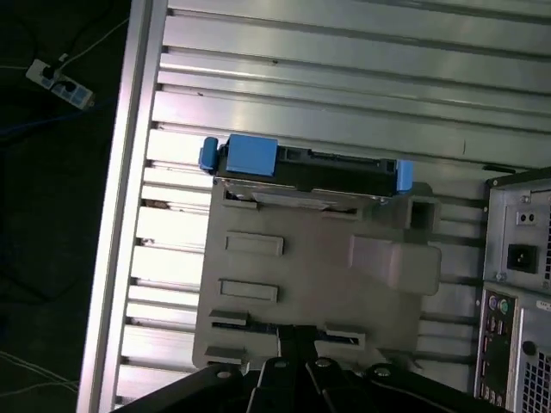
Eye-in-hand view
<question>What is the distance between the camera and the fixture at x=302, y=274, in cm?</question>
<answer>Somewhere near 33.3 cm.</answer>
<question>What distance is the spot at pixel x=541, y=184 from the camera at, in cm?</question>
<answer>Depth: 28.9 cm.</answer>
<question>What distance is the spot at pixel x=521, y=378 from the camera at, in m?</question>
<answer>Roughly 0.281 m from the viewpoint.</answer>
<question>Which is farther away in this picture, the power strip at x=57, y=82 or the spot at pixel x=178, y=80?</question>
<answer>The power strip at x=57, y=82, by depth.</answer>
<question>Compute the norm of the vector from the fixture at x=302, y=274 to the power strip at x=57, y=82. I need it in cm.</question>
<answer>~122.5 cm</answer>
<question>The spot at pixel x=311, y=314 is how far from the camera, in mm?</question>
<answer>332 mm from the camera.</answer>
